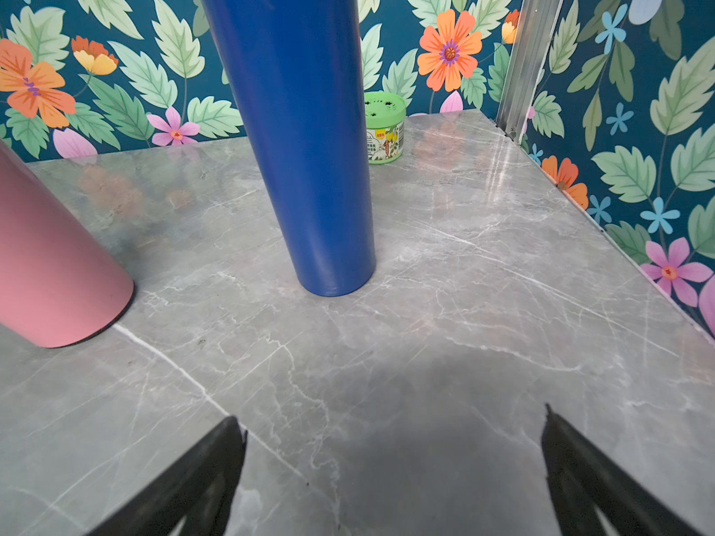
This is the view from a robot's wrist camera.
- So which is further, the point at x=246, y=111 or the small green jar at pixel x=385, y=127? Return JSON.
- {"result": "small green jar at pixel x=385, y=127"}
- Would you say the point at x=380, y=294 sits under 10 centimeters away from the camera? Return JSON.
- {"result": false}
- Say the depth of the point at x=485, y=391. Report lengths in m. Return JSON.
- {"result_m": 0.177}
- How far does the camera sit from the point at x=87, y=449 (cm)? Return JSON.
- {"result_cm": 18.1}
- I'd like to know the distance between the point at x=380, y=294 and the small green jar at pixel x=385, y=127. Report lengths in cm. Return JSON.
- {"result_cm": 18.0}
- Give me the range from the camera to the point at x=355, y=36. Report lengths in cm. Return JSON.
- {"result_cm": 12.8}
